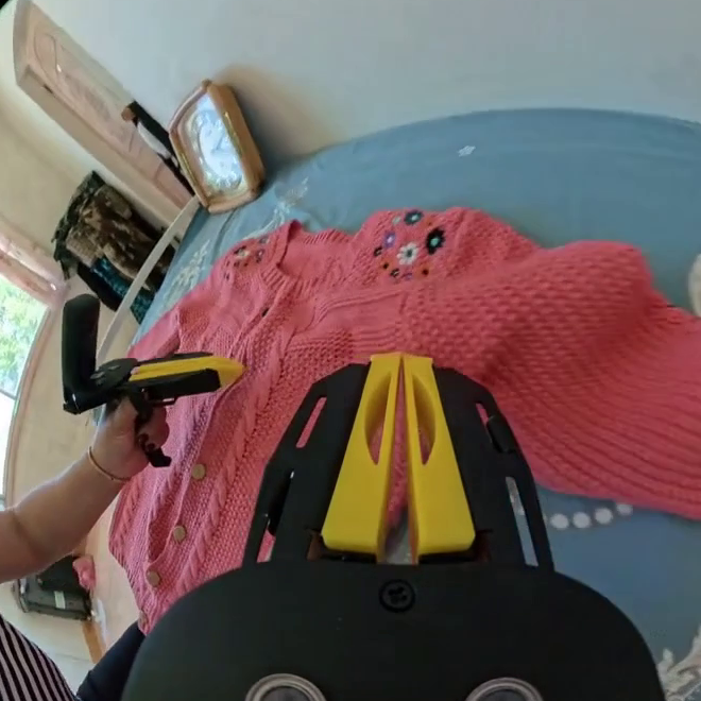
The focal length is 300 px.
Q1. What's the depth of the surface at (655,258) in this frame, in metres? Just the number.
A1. 0.158

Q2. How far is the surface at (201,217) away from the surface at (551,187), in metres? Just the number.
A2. 1.102

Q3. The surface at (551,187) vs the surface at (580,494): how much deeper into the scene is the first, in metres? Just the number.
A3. 0.115

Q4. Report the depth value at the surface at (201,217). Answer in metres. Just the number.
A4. 0.978

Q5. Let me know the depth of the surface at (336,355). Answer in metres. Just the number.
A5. 0.284

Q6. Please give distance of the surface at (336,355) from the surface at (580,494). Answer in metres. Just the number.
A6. 0.231

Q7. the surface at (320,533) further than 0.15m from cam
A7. no

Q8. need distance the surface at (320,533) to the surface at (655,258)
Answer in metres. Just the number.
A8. 0.308

